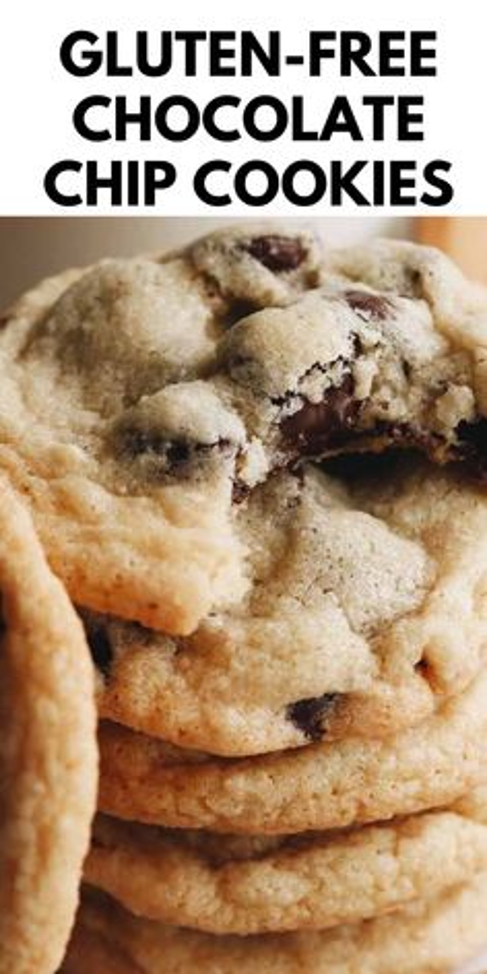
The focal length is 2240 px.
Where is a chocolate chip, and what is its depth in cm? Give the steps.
Position in the image: (168, 446)
Edges: (120, 442), (228, 455)
Span in pixels = sqrt((228 - 120)**2 + (455 - 442)**2) = 109 px
Physical span ~ 1.5 cm
Depth = focal length * physical span / span in pixels = 2240 * 1.5 / 109 = 30.8 cm
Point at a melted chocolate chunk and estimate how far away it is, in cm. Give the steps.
Position in the image: (322, 421)
Edges: (289, 446), (353, 397)
Span in pixels = sqrt((353 - 289)**2 + (446 - 397)**2) = 81 px
Physical span ~ 1.2 cm
Depth = focal length * physical span / span in pixels = 2240 * 1.2 / 81 = 33.2 cm
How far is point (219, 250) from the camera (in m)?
0.353
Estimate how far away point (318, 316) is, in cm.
33.1
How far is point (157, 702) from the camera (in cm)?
30.5
